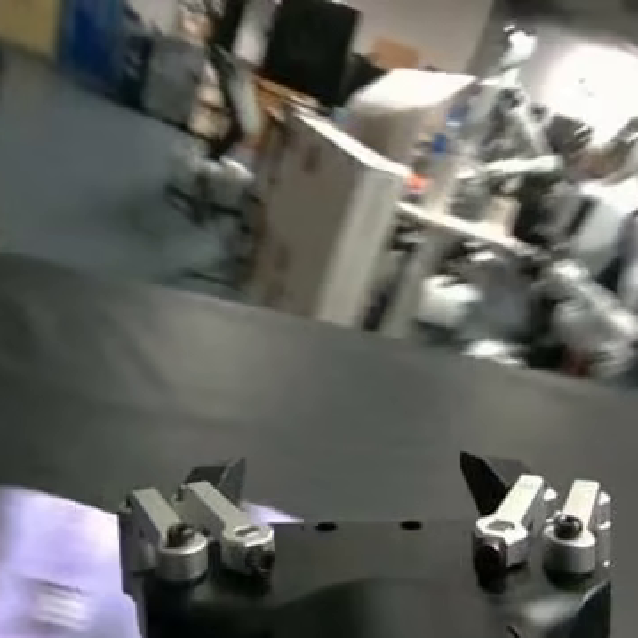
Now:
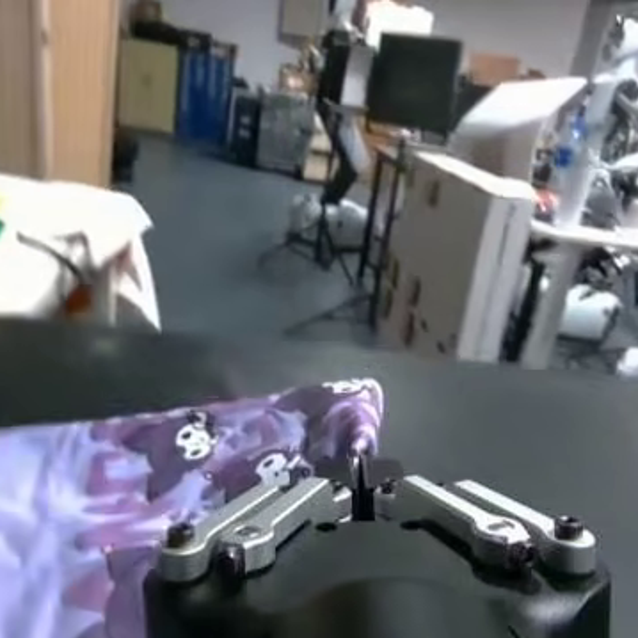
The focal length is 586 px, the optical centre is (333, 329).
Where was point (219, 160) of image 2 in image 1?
[102, 96]
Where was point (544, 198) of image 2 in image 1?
[416, 181]
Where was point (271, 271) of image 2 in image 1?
[142, 220]
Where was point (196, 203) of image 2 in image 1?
[65, 135]
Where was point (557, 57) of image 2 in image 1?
[455, 58]
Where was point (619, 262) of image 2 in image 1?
[478, 257]
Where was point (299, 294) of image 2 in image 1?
[167, 247]
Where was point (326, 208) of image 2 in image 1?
[209, 165]
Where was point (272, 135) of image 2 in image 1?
[162, 79]
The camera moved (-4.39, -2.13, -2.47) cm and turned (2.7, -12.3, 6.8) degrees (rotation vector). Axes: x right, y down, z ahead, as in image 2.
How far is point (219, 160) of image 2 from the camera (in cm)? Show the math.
Match in image 1: (102, 96)
Lens distortion: small
With the camera's turn undone = (102, 96) rotated by (-2.7, 12.3, -6.8) degrees = (218, 160)
Shift in x = 218 − 219 = -1 px, too small to triangulate
Depth by eye ≈ 605.6 cm
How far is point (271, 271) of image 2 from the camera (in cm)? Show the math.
Match in image 1: (142, 220)
Lens distortion: small
With the camera's turn undone = (142, 220) rotated by (-2.7, 12.3, -6.8) degrees = (265, 268)
Shift in x = 265 − 271 = -6 px, too small to triangulate
Depth by eye ≈ 325.6 cm
